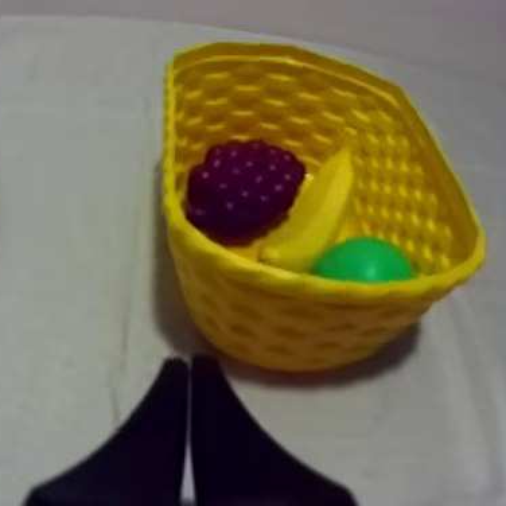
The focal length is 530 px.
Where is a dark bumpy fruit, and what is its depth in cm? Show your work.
Pixel: (246, 178)
Edges: (192, 170), (287, 210)
Span in the image = sqrt((287 - 192)^2 + (210 - 170)^2) = 103 px
True span: about 7.4 cm
Depth = focal length * true span / span in the image = 530 * 7.4 / 103 = 38.1 cm
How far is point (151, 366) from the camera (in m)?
0.301
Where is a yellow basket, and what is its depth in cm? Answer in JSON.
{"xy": [294, 322], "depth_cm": 24.6}
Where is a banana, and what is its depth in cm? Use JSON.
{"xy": [296, 242], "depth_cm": 33.3}
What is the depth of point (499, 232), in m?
0.429
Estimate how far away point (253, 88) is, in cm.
38.4
